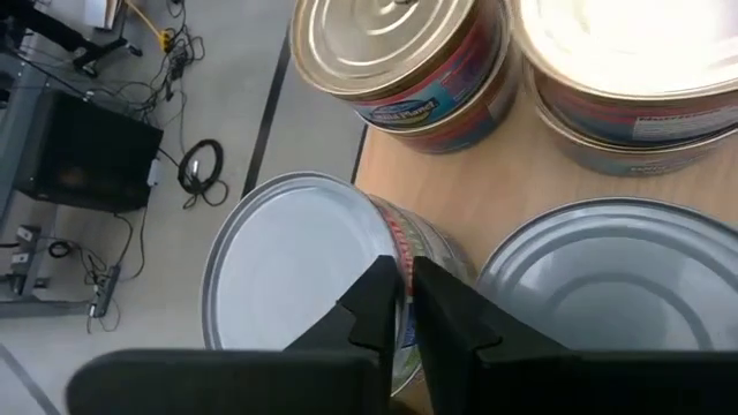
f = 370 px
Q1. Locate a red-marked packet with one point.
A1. Red-marked packet not visible

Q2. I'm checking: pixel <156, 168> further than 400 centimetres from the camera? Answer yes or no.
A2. No

